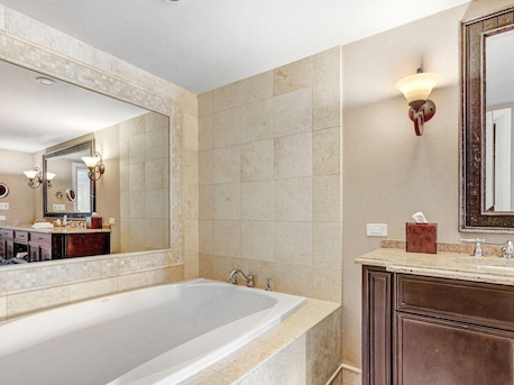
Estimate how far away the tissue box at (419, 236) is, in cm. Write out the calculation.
Opposite edges: (405, 238), (437, 238)
Actual span ≈ 18.3 cm
Span in pixels = 437 - 405 = 32 px
Focal length ≈ 300 px
Depth = focal length · actual span / span in pixels = 300 · 18.3 / 32 = 171.6 cm
